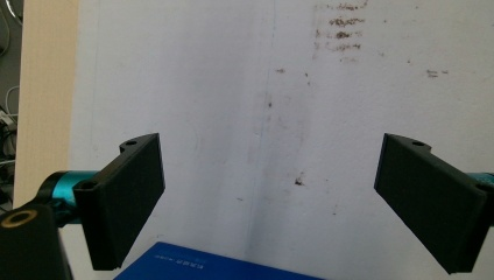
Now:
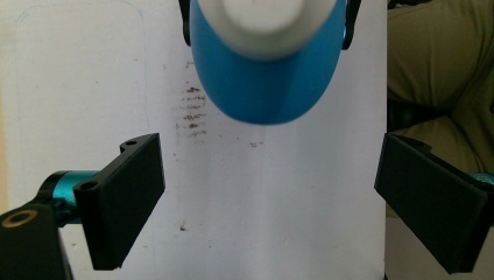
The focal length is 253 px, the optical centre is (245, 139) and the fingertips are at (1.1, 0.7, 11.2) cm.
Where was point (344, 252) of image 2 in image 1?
out of view
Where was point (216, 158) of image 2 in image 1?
[368, 86]
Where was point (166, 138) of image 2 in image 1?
[297, 49]
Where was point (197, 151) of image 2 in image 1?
[341, 72]
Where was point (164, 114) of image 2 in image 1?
[302, 15]
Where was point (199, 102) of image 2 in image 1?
[358, 1]
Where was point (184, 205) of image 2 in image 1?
[307, 150]
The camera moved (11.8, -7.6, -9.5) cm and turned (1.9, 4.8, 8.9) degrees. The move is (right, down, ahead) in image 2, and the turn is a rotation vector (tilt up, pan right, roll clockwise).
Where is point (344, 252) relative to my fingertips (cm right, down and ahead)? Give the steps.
Same point in image 1: out of view, so can't triangulate
Estimated depth ≈ 31.4 cm
Right of the camera ≈ 12.3 cm
Down from the camera ≈ 14.2 cm
Offset = (right, down, depth) - fingertips = (12.3, 14.2, 31.4) - (1.1, 0.7, 11.2) = (11.2, 13.5, 20.2) cm
Would closing now pinch that exact spot? no
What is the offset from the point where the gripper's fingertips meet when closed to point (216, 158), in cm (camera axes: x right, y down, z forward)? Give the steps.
Same point in image 1: (368, 86)
Lens distortion: small
Without the rotation = (368, 86) rotated by (-1.9, -4.8, -8.9) degrees = (334, 80)
Parallax in x = 334 - 216 = 118 px
Pixels from centre = 334 - 245 = 89 px
Depth = (focal length * move right - pixels from centre * move ahead) / parallax = (253 * 11.8 - 89 * (-9.5)) / 118 = (2985.4 - (-845.5)) / 118 = 3830.9 / 118 = 32.5 cm
Right of the camera = (x - centre x) * depth / focal length = (216 - 245) * 32.5 / 253 = -3.7 cm
Down from the camera = (y - centre y) * depth / focal length = (158 - 139) * 32.5 / 253 = 2.4 cm
Offset = (right, down, depth) - fingertips = (-3.7, 2.4, 32.5) - (1.1, 0.7, 11.2) = (-4.8, 1.7, 21.3) cm
Would closing now pinch that exact spot? no
